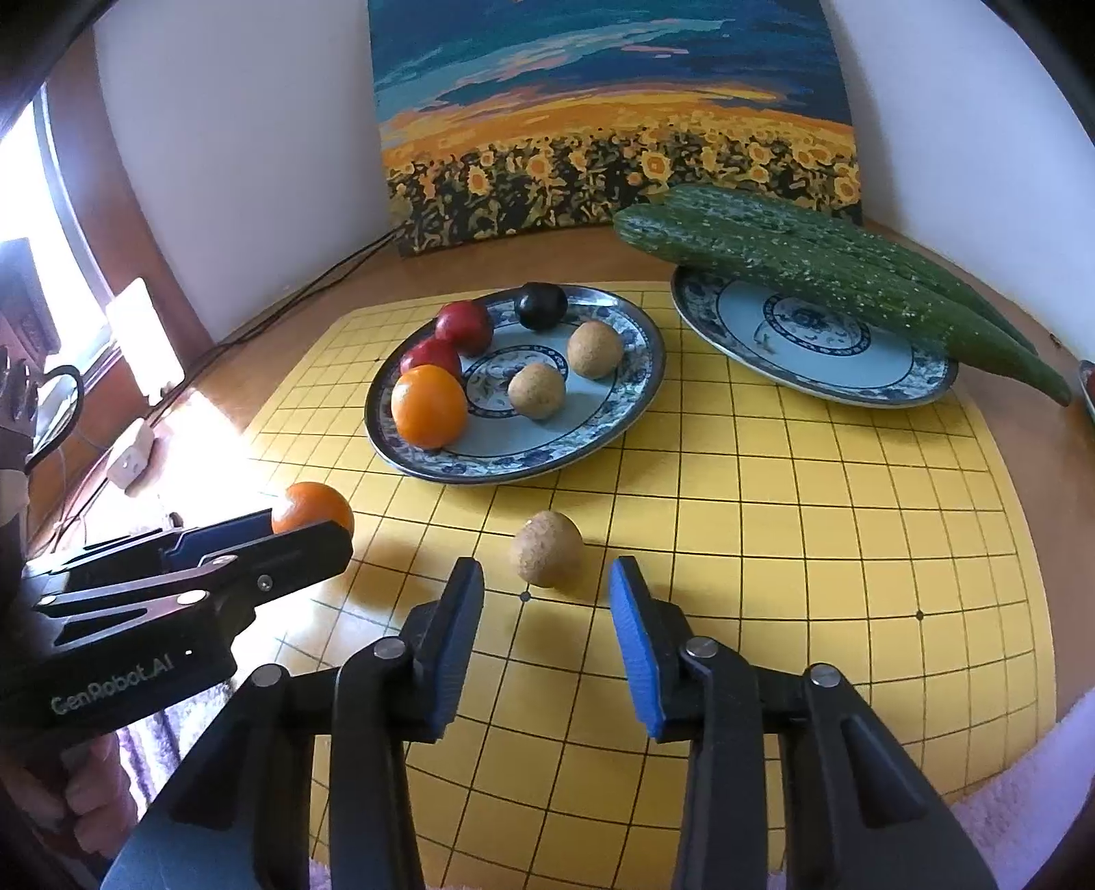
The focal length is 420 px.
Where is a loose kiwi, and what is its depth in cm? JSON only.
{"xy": [545, 548], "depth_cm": 12.2}
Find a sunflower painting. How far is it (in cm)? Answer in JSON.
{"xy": [616, 137], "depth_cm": 30.2}
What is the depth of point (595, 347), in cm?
17.7
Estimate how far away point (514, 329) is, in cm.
23.5
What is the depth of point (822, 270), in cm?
15.9
